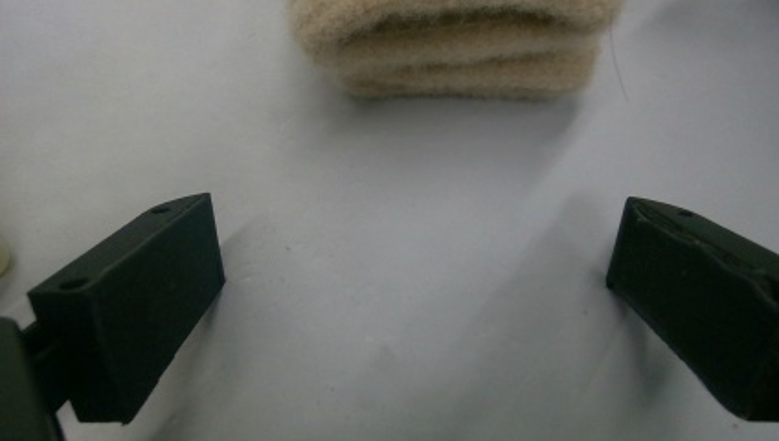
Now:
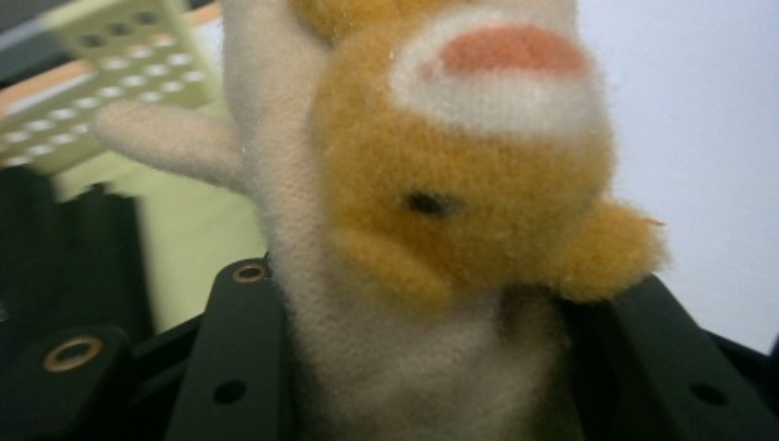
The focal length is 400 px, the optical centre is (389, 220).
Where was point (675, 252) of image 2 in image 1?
out of view
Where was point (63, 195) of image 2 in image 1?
out of view
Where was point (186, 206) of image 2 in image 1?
out of view
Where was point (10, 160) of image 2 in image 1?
out of view
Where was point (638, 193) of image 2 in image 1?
out of view
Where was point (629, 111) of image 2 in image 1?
out of view
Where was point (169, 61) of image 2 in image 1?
out of view
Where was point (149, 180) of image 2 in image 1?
out of view
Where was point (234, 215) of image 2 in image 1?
out of view
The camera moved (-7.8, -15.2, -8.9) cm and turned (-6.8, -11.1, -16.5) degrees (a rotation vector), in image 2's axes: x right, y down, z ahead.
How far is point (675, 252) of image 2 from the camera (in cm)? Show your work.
Same point in image 1: out of view, so can't triangulate
Depth by eye: about 22.3 cm
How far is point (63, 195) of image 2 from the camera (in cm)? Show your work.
Same point in image 1: out of view, so can't triangulate
Depth by eye: about 25.4 cm
